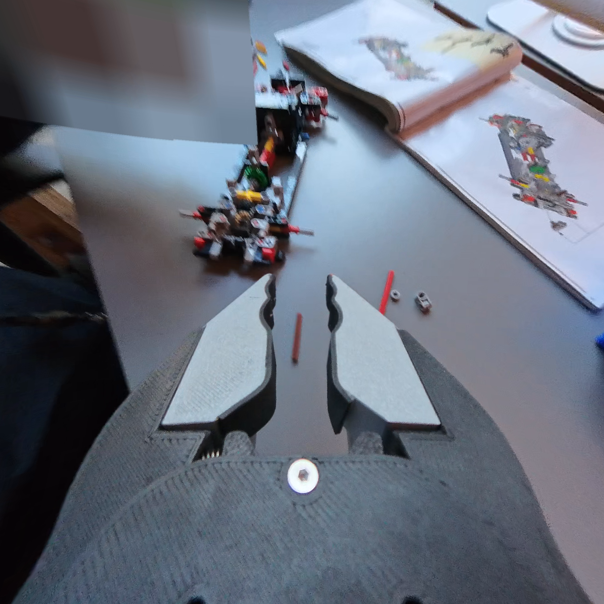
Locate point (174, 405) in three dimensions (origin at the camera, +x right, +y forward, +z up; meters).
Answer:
(-0.034, 0.067, -0.027)

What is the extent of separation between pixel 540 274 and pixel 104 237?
0.422m

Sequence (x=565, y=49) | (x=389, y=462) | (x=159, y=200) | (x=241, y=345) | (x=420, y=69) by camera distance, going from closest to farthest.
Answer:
(x=389, y=462)
(x=241, y=345)
(x=159, y=200)
(x=420, y=69)
(x=565, y=49)

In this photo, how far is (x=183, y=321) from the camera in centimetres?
22.8

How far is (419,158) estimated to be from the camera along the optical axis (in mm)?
278

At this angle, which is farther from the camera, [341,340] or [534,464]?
[534,464]

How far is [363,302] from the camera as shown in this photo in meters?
0.110

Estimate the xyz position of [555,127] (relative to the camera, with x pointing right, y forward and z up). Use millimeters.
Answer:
(282, 283, 195)

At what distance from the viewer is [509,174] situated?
0.263 metres

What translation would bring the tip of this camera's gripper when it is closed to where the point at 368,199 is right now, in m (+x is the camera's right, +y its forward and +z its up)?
(0.071, 0.113, 0.093)

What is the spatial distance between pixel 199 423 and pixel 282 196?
0.767ft

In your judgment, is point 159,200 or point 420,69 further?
point 420,69

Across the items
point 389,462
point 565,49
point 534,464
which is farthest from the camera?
point 565,49

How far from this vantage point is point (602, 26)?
0.849 ft

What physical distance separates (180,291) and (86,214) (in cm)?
15.4

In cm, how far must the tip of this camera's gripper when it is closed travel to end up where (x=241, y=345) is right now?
7.5

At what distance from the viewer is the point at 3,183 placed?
0.317 m

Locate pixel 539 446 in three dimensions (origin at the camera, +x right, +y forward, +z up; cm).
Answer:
(16.6, 17.7, -10.1)

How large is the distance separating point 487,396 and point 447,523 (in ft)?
0.622

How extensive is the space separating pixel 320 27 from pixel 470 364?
1.675ft

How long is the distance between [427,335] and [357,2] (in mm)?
547

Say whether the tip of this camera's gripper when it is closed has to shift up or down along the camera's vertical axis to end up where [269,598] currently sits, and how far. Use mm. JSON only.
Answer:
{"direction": "down", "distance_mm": 57}

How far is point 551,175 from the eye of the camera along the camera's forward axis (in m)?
0.261

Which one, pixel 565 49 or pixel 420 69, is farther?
pixel 565 49

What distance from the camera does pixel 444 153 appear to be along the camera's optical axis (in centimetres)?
27.8

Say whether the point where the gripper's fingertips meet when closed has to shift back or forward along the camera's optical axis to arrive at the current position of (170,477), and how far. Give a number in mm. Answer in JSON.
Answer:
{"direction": "back", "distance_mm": 103}

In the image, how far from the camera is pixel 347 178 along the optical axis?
0.912 ft
